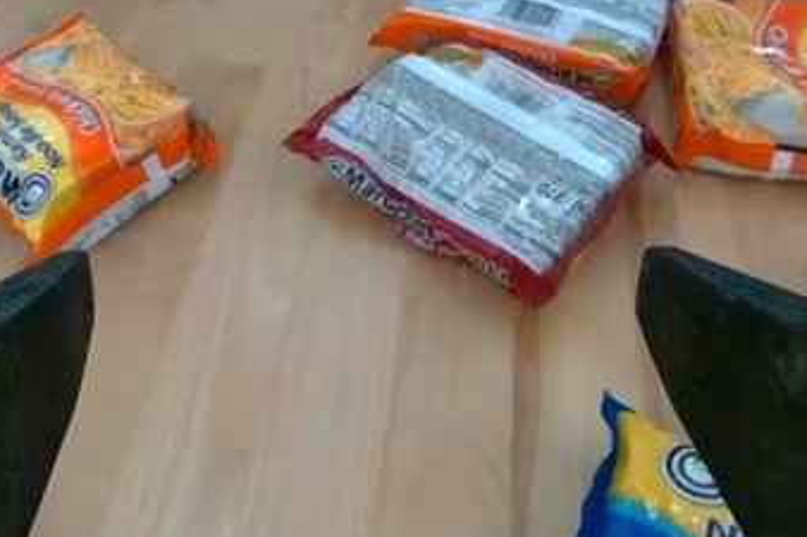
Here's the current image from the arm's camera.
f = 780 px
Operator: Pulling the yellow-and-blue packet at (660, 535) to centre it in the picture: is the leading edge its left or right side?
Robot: left
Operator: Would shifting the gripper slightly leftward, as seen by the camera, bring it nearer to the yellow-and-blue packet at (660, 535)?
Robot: no
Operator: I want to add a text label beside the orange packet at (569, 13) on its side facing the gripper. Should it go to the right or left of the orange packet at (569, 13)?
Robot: left
